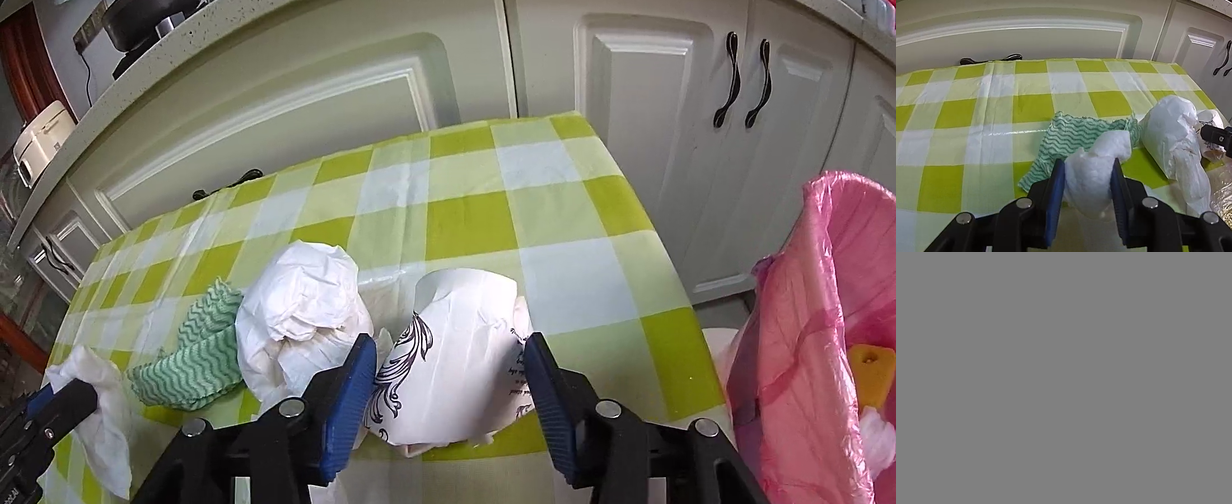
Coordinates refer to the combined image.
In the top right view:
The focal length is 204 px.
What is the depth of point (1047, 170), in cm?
19.5
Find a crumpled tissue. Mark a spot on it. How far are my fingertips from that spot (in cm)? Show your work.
Where the fingertips would meet: pixel (1086, 168), depth ≈ 13.1 cm
Crumpled tissue: pixel (1094, 172), depth ≈ 10.9 cm
Forward = object depth − fingertip depth = 10.9 − 13.1 = -2.2 cm
Right of the fingertips ≈ 0.4 cm
Down from the fingertips ≈ -0.3 cm
Total distance = √(forward² + right² + down²) = √((-2.2)² + 0.4² + (-0.3)²) = 2.3 cm
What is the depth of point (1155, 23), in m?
0.395
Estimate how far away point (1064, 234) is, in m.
0.161
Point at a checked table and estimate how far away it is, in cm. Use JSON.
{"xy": [950, 136], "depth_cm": 21.3}
